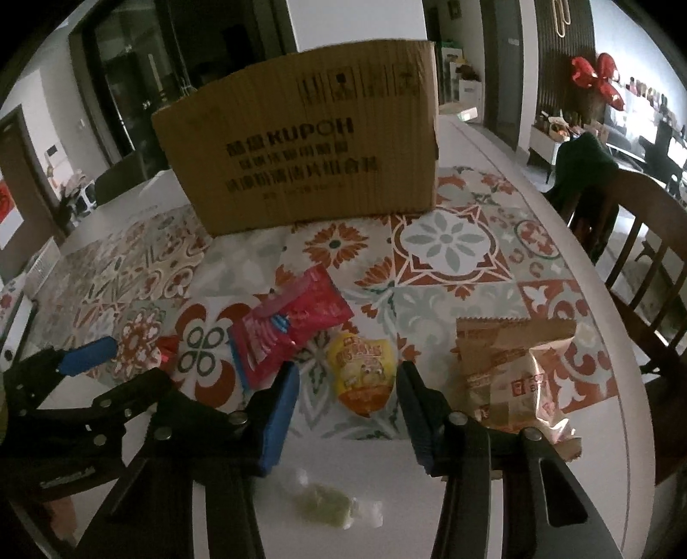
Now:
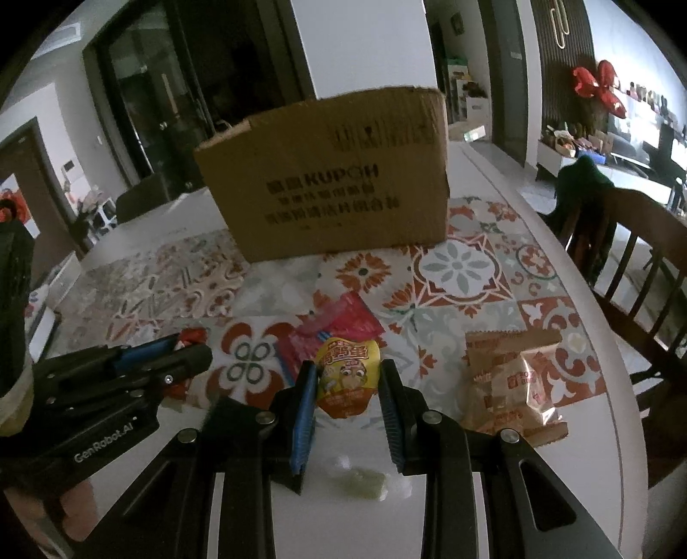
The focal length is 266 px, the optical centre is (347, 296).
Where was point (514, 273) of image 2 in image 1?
[512, 249]
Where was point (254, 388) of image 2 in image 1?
[204, 382]
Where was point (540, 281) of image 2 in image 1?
[542, 260]
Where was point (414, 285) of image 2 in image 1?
[395, 260]
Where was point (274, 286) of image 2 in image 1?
[235, 262]
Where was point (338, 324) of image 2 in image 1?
[297, 305]
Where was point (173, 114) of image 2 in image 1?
[158, 93]
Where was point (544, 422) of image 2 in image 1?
[555, 439]
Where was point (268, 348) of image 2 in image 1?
[221, 333]
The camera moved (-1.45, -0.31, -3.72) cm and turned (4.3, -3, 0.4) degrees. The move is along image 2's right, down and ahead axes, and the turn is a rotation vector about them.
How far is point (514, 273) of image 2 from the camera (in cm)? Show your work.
Same point in image 1: (512, 249)
Lens distortion: too large to triangulate
Estimated depth ≈ 21.5 cm
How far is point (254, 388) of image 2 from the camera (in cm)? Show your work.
Same point in image 1: (204, 382)
Lens distortion: too large to triangulate
Estimated depth ≈ 18.9 cm
